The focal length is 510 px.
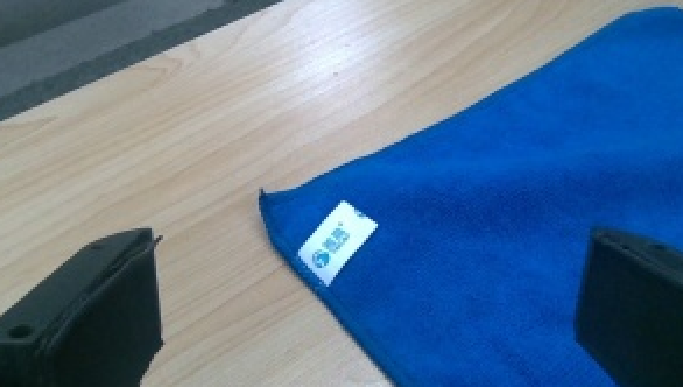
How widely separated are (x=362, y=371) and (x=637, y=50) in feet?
0.860

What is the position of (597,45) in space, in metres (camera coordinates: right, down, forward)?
(0.157, -0.090, 0.324)

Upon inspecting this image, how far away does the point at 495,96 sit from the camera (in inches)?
11.63

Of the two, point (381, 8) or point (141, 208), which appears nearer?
point (141, 208)

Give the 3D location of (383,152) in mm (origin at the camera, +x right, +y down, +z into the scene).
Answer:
(21, -21, 268)

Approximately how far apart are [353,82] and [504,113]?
88 mm

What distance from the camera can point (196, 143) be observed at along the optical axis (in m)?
0.274

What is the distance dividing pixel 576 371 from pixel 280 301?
12.0cm

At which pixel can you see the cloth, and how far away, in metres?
(574, 178), 0.253 metres

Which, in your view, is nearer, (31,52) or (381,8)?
(381,8)

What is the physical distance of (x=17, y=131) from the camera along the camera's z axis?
27.9 centimetres

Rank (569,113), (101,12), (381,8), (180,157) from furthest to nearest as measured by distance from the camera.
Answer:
(101,12), (381,8), (569,113), (180,157)

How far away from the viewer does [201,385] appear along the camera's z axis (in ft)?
0.626

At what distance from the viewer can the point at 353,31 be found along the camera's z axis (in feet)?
1.107

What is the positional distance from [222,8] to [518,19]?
122.9cm

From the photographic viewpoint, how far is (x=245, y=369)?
195 millimetres

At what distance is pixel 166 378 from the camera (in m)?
0.192

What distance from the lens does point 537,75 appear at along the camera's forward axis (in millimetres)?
307
